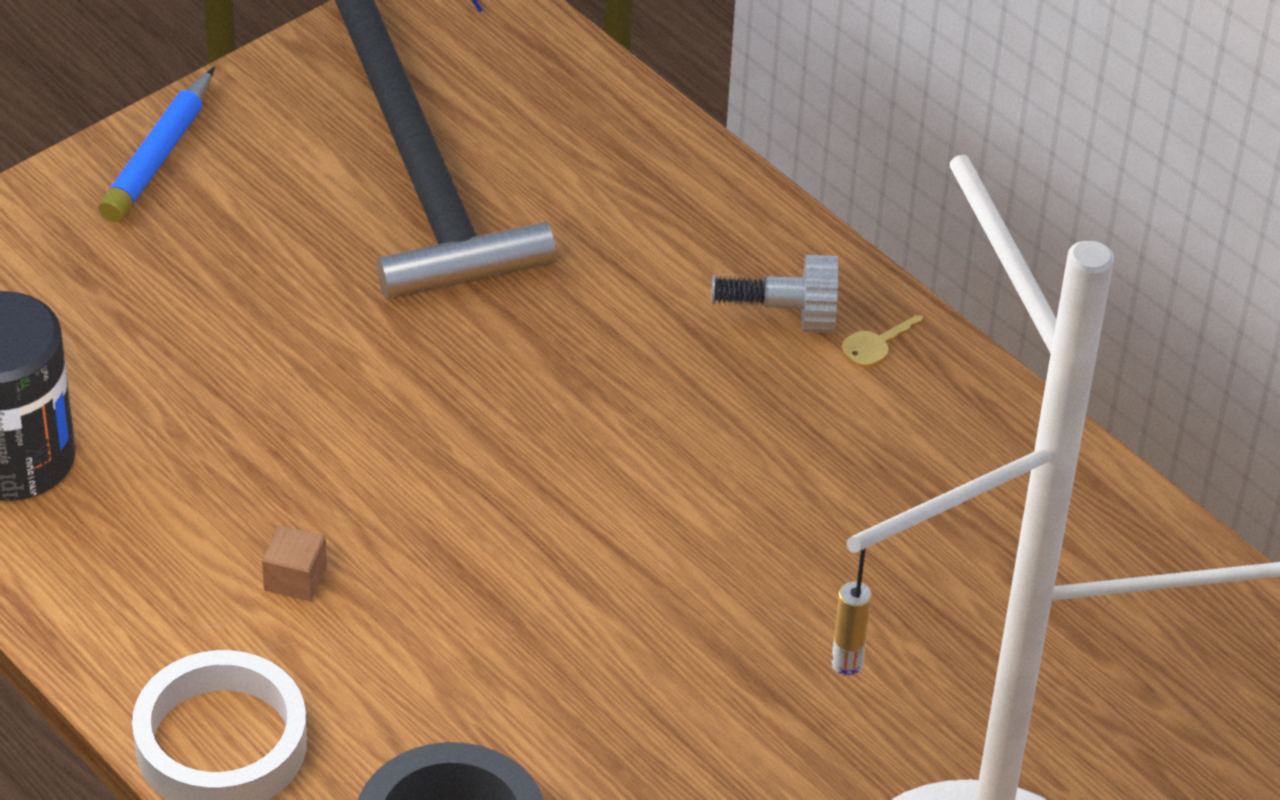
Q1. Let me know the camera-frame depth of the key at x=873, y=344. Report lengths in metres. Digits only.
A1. 2.26

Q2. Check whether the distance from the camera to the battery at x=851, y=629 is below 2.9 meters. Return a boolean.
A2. True

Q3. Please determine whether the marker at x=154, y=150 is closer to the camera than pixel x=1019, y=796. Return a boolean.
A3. False

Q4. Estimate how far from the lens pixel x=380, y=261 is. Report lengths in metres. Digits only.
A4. 2.26

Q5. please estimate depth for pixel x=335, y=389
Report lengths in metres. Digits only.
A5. 2.22

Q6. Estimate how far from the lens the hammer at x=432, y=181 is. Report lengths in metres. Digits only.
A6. 2.31

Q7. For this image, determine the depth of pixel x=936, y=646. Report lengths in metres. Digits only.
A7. 2.10

